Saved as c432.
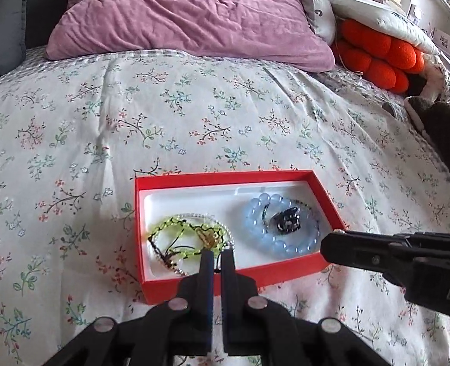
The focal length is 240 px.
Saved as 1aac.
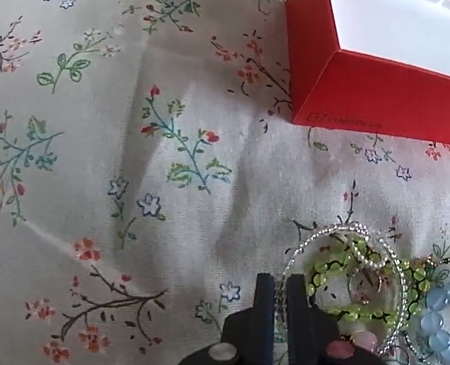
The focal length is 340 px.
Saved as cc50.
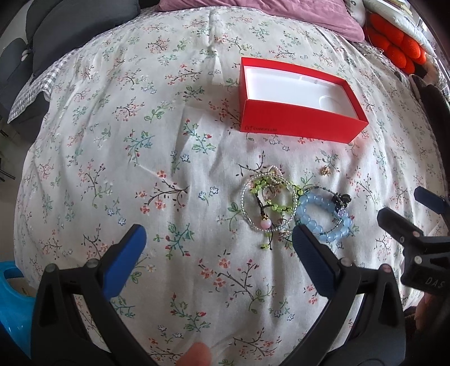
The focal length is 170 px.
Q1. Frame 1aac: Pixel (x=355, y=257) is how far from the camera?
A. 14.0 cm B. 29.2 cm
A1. A

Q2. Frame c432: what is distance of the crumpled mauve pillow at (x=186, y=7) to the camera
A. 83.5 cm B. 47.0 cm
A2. B

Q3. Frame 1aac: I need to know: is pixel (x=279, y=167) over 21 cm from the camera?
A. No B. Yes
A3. A

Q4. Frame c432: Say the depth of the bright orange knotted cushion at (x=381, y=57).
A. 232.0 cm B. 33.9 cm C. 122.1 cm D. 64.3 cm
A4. D

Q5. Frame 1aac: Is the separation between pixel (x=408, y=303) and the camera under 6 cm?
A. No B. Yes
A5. A

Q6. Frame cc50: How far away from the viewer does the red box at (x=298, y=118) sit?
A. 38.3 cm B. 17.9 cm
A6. B

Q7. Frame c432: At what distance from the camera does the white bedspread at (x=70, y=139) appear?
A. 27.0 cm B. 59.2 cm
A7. A

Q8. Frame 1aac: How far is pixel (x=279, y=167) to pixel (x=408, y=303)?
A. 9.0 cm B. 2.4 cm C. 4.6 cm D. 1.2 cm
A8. A

